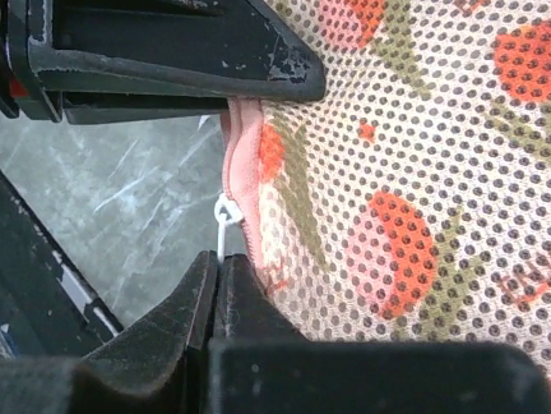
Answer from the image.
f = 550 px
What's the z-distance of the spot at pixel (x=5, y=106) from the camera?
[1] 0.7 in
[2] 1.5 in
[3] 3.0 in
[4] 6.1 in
4
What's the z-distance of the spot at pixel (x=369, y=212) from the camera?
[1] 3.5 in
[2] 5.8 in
2
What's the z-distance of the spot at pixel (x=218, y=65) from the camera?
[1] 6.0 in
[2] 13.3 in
1
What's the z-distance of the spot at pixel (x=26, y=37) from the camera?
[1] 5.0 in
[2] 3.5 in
1
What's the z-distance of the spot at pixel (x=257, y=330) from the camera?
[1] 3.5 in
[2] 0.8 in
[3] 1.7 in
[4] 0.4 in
1
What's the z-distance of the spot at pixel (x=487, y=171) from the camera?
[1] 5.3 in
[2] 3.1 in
1
